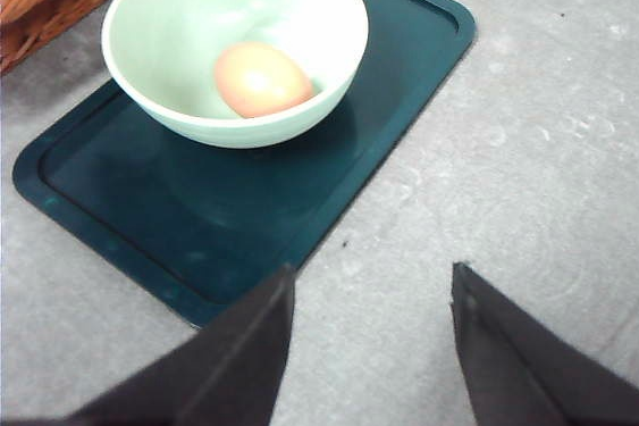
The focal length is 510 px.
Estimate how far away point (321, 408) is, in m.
0.233
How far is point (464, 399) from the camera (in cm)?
23.9
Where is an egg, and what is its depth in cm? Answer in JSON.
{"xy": [261, 82], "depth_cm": 27.3}
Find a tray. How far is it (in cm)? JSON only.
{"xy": [198, 220], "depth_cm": 27.0}
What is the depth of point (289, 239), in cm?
26.8
